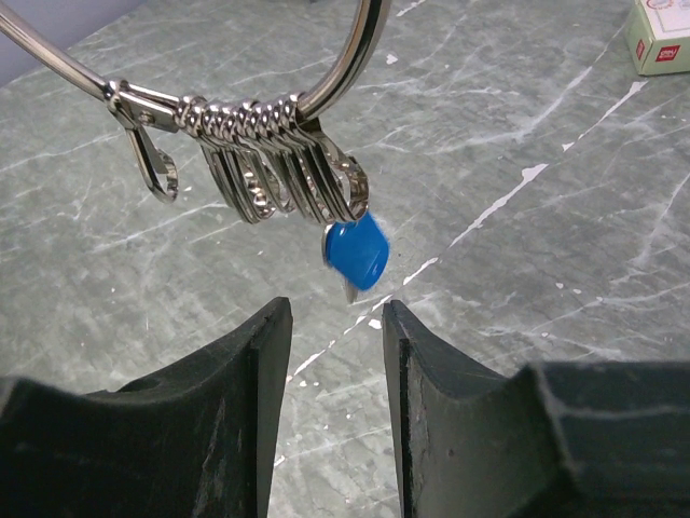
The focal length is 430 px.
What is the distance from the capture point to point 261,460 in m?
0.100

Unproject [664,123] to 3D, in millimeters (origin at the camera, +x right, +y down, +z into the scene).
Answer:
(234, -99, 315)

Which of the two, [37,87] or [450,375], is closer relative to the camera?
[450,375]

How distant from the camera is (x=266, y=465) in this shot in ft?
0.349

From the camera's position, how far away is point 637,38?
1.099 feet

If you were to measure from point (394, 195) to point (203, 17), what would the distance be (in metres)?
0.348

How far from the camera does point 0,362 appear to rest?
0.316 m

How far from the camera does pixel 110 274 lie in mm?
337

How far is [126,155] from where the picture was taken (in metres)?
0.399

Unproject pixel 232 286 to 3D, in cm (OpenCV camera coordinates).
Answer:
(-8.9, 2.3, 31.3)

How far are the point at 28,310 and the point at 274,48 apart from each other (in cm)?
33.0

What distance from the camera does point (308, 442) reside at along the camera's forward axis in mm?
253

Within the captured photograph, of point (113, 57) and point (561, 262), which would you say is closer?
point (561, 262)

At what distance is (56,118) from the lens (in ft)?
1.464

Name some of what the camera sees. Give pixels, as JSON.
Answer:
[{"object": "keys", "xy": [270, 173]}, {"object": "blue key", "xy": [357, 254]}, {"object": "small clasp", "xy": [152, 161]}]

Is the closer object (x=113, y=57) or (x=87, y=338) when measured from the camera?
(x=87, y=338)

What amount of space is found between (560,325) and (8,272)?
0.433 m

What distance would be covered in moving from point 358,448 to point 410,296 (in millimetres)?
100
